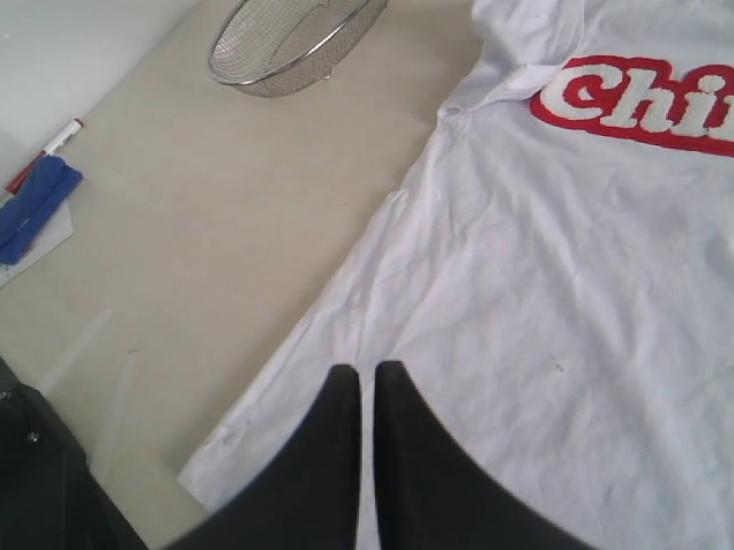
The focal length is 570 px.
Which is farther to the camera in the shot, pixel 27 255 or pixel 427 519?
pixel 27 255

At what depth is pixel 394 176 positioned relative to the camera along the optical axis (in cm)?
52.5

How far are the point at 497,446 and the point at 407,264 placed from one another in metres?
0.159

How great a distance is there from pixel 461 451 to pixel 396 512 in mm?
16

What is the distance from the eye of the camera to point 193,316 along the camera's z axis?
52.1 centimetres

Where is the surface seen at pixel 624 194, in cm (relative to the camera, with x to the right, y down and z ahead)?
(18.7, -5.9, 41.6)

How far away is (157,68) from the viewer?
87.5cm

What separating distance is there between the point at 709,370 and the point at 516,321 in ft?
0.371

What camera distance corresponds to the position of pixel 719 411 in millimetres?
317

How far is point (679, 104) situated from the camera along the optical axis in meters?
0.444

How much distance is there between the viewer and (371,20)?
2.249 ft

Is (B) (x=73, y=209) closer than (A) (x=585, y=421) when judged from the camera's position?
No

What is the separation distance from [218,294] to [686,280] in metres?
0.374

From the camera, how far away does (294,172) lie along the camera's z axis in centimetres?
58.7

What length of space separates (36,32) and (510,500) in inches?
36.72

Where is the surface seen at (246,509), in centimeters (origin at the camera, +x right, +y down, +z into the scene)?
(-1.4, 2.8, 6.8)

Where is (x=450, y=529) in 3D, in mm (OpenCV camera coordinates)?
(9, 28, 64)

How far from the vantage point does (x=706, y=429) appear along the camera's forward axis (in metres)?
0.314

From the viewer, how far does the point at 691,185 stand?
400 mm

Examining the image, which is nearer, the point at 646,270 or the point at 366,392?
the point at 366,392

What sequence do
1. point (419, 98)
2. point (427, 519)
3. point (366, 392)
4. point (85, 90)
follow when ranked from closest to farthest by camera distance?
point (427, 519)
point (366, 392)
point (419, 98)
point (85, 90)

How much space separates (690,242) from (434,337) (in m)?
0.179

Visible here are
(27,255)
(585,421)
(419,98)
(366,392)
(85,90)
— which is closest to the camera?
(366,392)
